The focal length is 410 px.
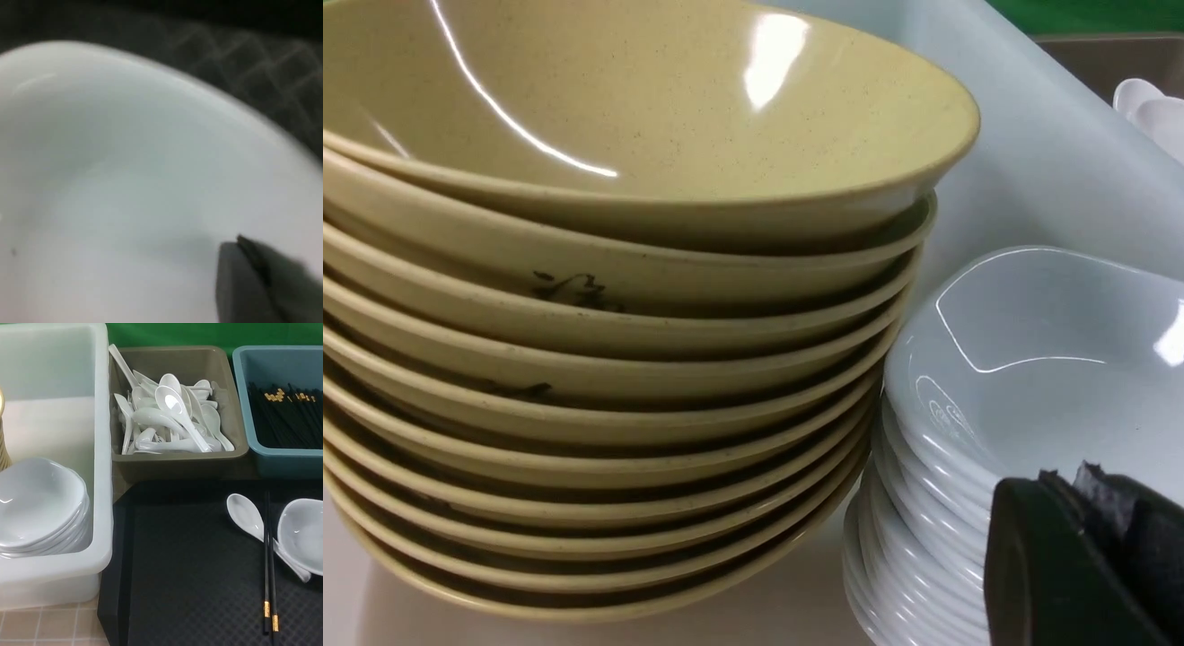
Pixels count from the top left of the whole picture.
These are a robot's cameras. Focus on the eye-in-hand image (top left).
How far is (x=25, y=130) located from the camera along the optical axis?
123 mm

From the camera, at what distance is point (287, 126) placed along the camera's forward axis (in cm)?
13.1

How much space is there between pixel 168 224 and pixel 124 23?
0.227 ft

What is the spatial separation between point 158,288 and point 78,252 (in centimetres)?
2.7

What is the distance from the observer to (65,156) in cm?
12.5

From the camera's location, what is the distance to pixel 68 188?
0.127m

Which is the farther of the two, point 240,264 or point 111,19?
point 111,19

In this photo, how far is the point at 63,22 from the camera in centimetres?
14.2

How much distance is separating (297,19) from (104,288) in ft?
0.332

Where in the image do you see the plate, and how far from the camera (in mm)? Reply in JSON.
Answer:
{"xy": [66, 157], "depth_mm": 125}

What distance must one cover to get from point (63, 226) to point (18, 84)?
0.046 metres

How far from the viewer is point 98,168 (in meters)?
0.125

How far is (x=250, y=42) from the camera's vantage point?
13.0 centimetres

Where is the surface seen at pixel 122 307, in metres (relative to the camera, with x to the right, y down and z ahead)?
(-0.012, 0.044, 0.123)

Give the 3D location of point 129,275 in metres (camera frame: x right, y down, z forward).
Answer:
(-0.010, 0.035, 0.123)

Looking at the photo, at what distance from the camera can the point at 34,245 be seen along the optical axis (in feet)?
0.426
